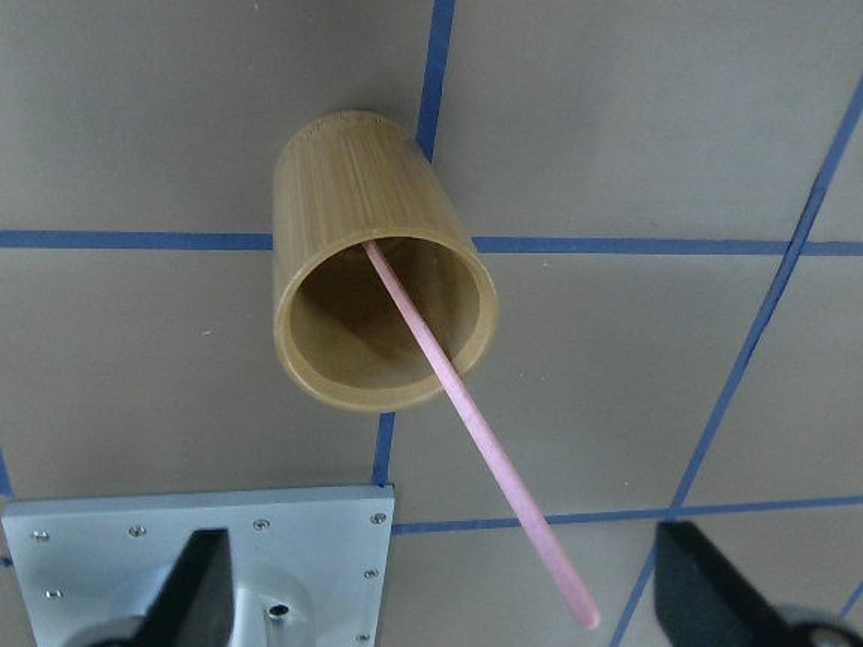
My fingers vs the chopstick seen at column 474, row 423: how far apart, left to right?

0.019m right or so.

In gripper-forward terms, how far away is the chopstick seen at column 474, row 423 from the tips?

It's 0.087m.

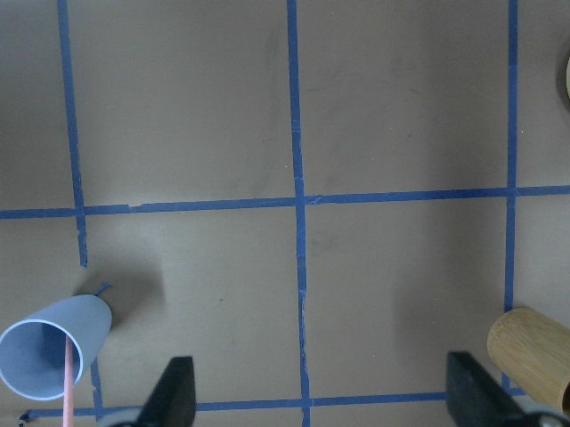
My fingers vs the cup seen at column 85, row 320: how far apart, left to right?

0.212m left or so.

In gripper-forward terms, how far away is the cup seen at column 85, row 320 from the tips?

It's 0.242m.

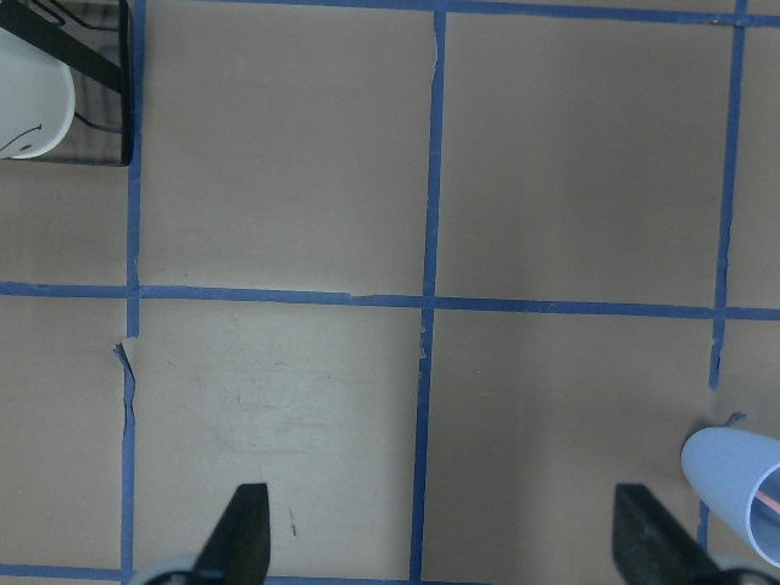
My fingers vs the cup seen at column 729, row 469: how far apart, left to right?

0.221m right or so.

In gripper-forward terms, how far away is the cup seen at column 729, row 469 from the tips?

It's 0.227m.

